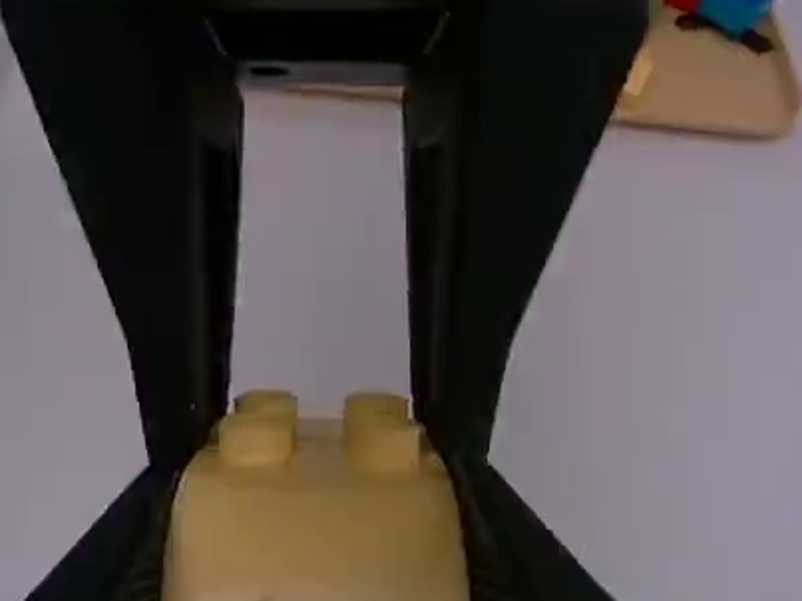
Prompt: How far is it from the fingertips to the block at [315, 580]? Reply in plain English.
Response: Measured at the fingertips, my distance to the block at [315, 580] is 17 millimetres.

